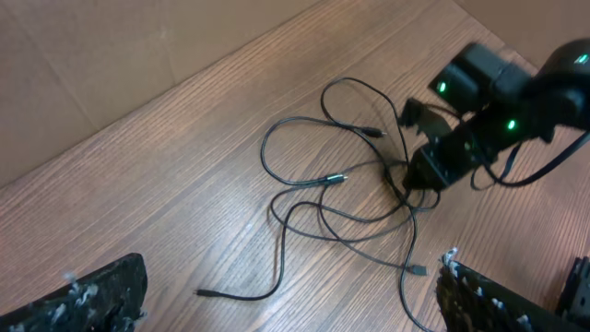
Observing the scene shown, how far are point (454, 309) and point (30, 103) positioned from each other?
1.545 feet

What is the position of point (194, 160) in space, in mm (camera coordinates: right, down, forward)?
(-165, -10, 488)

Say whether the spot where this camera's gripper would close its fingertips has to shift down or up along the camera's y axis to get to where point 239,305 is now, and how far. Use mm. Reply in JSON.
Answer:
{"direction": "down", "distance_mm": 162}

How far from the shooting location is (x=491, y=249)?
53.8 cm

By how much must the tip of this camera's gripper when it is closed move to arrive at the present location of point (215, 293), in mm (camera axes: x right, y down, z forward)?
(-112, 144, 322)

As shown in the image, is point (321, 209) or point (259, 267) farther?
point (321, 209)

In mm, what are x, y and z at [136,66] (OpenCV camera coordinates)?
(-235, -147, 439)

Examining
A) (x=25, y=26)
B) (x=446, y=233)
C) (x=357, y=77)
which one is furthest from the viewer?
(x=357, y=77)

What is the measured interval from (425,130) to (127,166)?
1.484 ft

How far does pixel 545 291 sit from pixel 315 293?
423 mm

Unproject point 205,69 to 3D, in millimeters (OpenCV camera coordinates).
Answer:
(-170, -181, 558)

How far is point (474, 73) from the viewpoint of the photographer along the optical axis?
0.330 meters

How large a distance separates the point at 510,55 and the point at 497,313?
92.5 centimetres

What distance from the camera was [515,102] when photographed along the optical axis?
12.24 inches

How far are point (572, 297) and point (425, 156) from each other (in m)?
0.400

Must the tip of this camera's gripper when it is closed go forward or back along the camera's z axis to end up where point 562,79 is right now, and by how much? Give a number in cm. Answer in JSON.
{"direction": "forward", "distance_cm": 17.5}

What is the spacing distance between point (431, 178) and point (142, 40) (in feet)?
1.454

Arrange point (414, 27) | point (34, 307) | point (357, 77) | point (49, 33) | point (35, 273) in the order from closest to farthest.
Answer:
point (34, 307), point (49, 33), point (35, 273), point (357, 77), point (414, 27)

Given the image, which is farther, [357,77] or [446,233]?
[357,77]

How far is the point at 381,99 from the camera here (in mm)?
619

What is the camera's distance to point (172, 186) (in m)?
0.464

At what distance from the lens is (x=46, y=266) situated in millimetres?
390

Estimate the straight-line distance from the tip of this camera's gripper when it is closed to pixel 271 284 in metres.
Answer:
0.373

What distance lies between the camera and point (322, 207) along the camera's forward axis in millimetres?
501

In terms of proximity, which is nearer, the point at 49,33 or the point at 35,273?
the point at 49,33

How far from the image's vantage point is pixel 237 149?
51.0 centimetres

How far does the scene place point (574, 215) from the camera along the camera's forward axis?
0.609 metres
